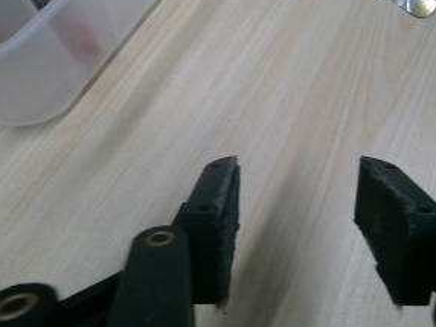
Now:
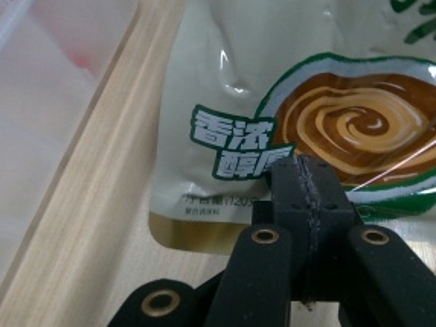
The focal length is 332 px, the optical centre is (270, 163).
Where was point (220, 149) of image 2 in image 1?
out of view
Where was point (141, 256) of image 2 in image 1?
[226, 17]
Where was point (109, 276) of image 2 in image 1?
[207, 21]
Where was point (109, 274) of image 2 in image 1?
[207, 21]
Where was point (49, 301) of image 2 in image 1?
[173, 25]
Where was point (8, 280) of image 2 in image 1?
[151, 11]
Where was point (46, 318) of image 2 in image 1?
[171, 32]
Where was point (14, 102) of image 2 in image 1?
out of view
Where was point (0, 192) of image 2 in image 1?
out of view
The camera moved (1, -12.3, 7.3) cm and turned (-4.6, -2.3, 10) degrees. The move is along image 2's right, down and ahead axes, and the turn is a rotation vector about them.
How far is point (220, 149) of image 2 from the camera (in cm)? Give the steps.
In image 1: out of view, so can't triangulate
Depth ≈ 10.1 cm
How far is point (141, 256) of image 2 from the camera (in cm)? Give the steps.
In image 1: (226, 17)
Lens distortion: small
Without the rotation = (226, 17) rotated by (4.6, 2.3, -10) degrees = (210, -6)
Shift in y = -6 - 256 = -262 px
Pixels from centre = -6 - 163 = -169 px
Depth = (focal length × move down - pixels from centre × move ahead) / shift = (332 × (-12.3) - (-169) × 7.3) / (-262) = (-4083.6 - (-1233.7)) / (-262) = -2849.9 / (-262) = 10.9 cm
